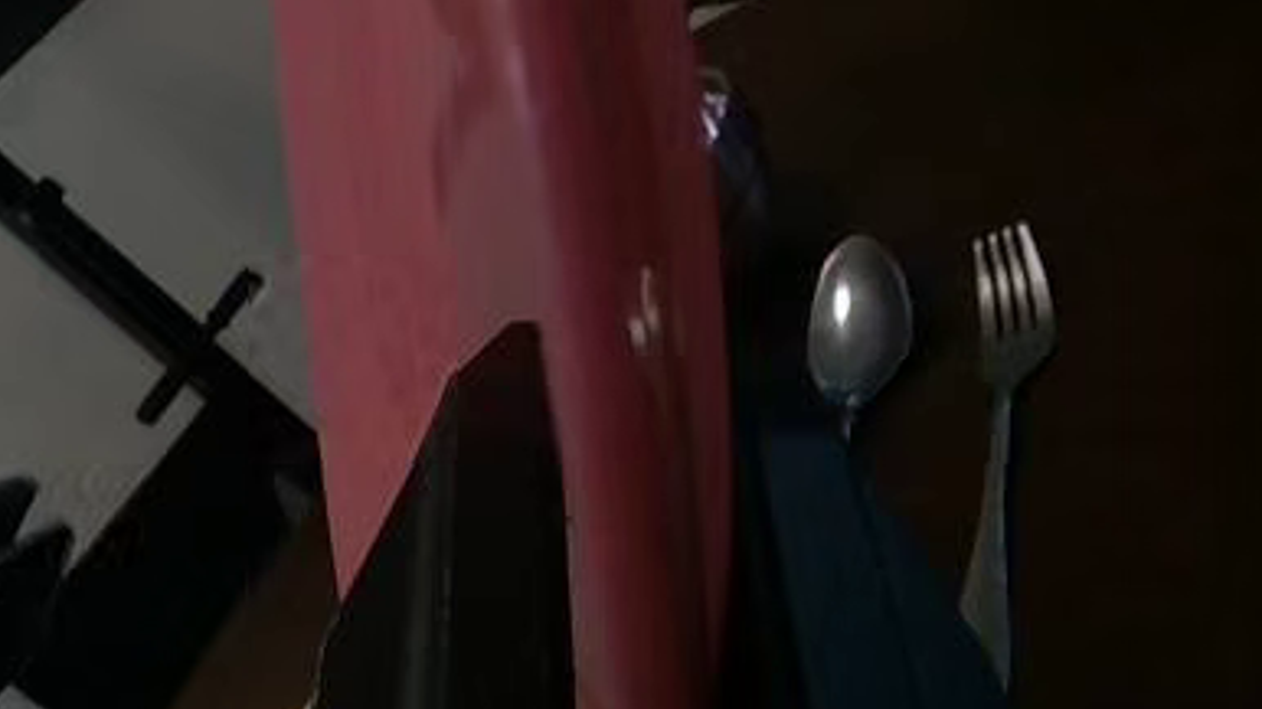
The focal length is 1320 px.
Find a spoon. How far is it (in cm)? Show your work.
Location: (861, 325)
Opposite edges: (809, 338), (910, 338)
Size in the image = 910 - 809 = 101 px
Real size ~ 3.1 cm
Distance = focal length * real size / size in the image = 1320 * 3.1 / 101 = 40.5 cm
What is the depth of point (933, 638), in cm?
7.1
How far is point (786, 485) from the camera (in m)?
0.076
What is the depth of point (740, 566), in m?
0.075
